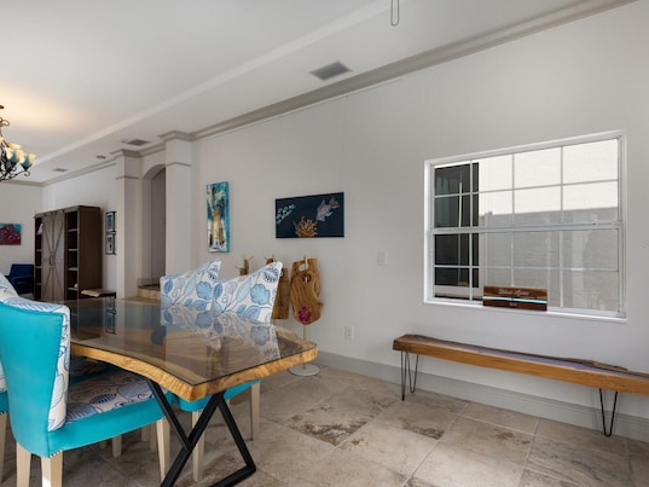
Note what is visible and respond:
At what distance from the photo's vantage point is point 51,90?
384 centimetres

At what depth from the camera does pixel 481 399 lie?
9.86ft

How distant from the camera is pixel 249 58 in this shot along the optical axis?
3.35 meters

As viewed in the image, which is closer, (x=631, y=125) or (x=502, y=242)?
(x=631, y=125)

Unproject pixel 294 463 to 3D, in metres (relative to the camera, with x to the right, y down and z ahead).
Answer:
(-0.17, 1.20, 2.10)

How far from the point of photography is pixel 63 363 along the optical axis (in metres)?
1.37

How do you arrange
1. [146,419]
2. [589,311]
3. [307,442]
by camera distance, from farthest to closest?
[589,311] > [307,442] > [146,419]

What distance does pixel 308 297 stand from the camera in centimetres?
370

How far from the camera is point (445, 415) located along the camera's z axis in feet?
9.18

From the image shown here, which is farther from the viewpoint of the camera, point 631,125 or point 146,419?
point 631,125

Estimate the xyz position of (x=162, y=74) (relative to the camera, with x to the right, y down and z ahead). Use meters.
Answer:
(-1.55, -1.61, 3.60)

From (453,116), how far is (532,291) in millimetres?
1462

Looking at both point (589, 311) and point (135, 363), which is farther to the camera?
point (589, 311)

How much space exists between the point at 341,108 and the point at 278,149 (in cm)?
88

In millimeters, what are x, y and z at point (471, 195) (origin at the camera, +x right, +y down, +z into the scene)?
(1198, -395, 3245)

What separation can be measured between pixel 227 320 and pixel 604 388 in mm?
2219

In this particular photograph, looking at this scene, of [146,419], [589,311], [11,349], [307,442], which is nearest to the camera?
[11,349]

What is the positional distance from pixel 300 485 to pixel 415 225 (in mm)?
2139

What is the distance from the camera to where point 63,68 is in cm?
340

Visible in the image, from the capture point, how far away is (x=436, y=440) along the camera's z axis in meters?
2.42

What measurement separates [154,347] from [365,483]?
125 centimetres

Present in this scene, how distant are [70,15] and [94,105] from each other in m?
1.88

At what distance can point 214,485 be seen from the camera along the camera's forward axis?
72.1 inches
